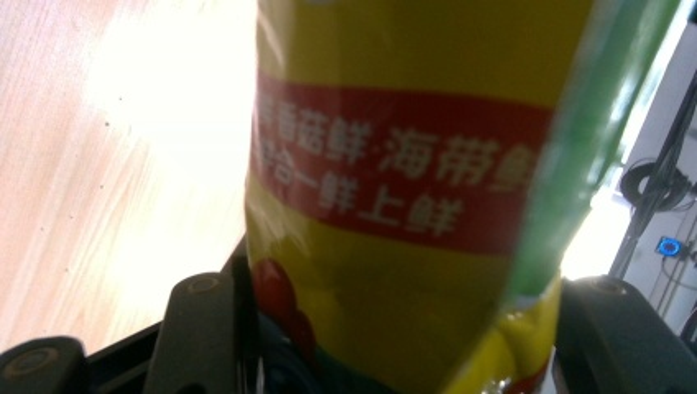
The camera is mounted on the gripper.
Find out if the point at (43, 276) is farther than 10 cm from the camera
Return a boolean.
True
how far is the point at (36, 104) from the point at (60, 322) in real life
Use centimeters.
15.9 cm
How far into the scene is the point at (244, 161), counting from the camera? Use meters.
0.454 m
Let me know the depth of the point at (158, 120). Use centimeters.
25.1 cm
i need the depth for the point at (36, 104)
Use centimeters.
16.0 cm
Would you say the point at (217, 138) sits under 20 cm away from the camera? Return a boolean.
False
